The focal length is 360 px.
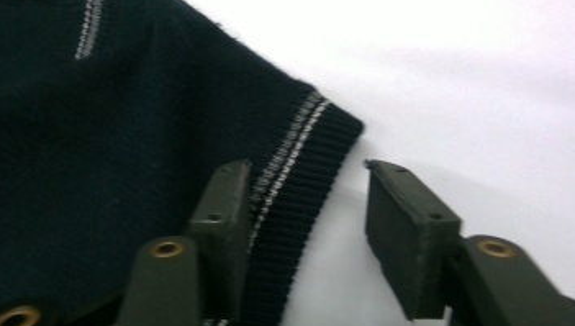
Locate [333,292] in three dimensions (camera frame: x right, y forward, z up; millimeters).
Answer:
(14, 105, -38)

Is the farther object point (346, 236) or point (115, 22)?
point (115, 22)

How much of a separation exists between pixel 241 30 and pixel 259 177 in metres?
0.088

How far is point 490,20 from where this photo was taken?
15.6 centimetres

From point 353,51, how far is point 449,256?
10.4 cm

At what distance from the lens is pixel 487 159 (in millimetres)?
125

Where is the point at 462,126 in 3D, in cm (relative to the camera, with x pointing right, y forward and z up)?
(6.4, 13.1, 1.3)

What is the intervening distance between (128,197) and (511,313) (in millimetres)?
92

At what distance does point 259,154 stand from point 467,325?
0.065 metres

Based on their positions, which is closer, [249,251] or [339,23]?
[249,251]

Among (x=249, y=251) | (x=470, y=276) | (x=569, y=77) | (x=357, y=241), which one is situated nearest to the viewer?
(x=470, y=276)

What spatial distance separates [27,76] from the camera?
5.58 inches

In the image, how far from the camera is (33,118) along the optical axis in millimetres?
116

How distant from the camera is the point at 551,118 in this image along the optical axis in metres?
0.132

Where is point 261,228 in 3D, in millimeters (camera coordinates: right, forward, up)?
(-7, 94, -17)

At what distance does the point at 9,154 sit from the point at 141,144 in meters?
0.044

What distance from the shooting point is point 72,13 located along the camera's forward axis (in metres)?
0.160

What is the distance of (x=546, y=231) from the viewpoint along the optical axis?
0.112m

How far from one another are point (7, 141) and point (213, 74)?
0.231ft

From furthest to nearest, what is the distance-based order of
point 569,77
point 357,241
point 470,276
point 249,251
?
point 569,77 > point 357,241 > point 249,251 > point 470,276

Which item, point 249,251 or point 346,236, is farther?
point 346,236

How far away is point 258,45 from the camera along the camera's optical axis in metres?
0.155

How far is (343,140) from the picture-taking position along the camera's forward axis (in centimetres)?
10.4
